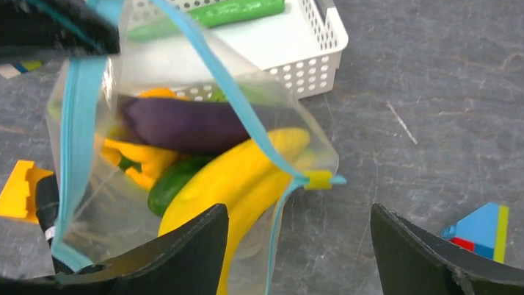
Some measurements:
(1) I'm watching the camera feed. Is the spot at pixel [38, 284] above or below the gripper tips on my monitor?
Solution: Below
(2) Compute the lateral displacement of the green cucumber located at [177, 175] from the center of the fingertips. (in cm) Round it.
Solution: left: 9
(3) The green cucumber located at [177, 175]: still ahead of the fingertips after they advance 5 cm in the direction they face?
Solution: Yes
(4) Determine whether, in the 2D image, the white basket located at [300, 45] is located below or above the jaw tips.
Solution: Above
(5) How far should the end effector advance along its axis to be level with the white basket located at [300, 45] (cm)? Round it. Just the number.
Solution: 34
